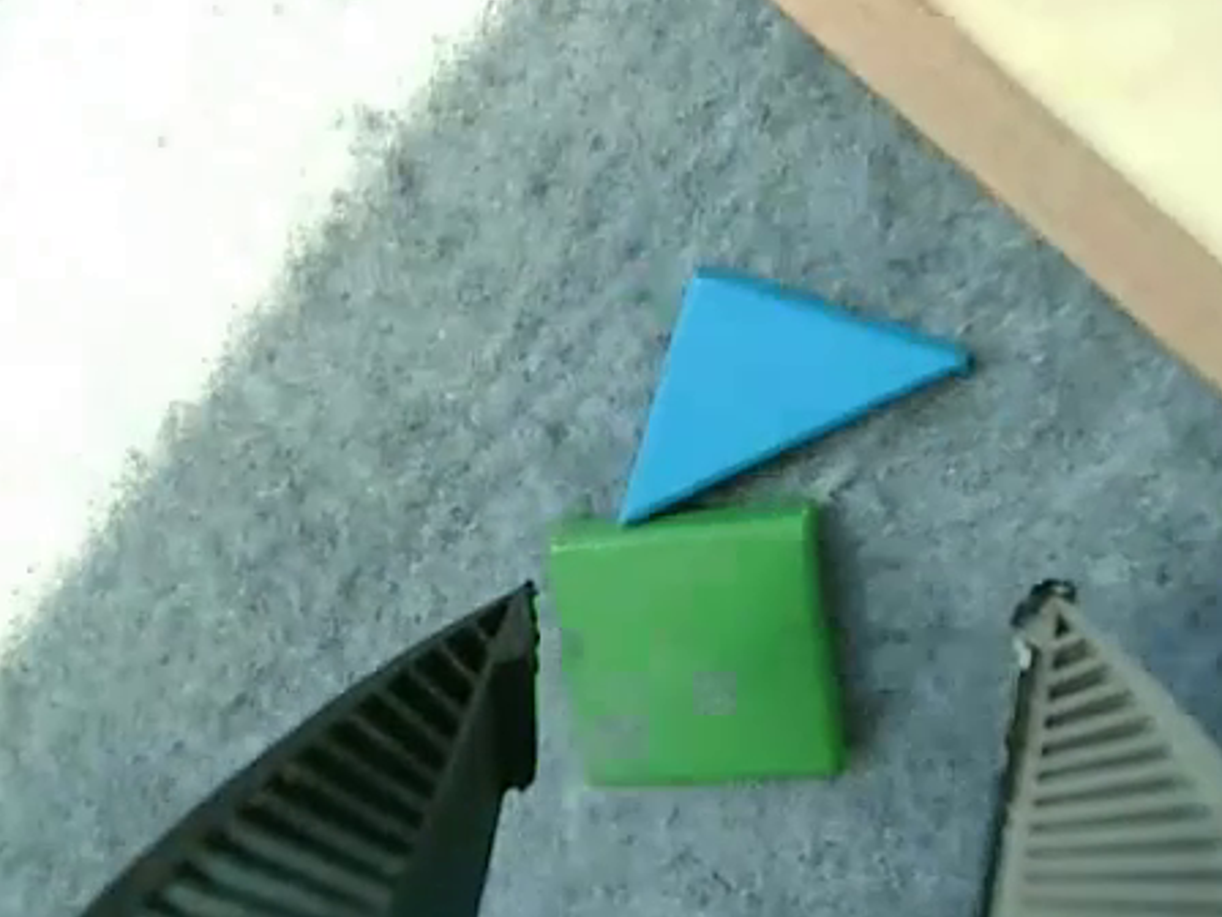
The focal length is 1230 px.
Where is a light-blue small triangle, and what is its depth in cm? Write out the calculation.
Position in the image: (770, 380)
Endpoints: (718, 271), (800, 447)
Apparent span = √((800 − 718)² + (447 − 271)²) = 194 px
Real span ≈ 2.4 cm
Depth = focal length × real span / apparent span = 1230 × 2.4 / 194 = 15.2 cm
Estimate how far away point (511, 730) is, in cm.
11.6
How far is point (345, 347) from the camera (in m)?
0.172
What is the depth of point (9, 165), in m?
0.177
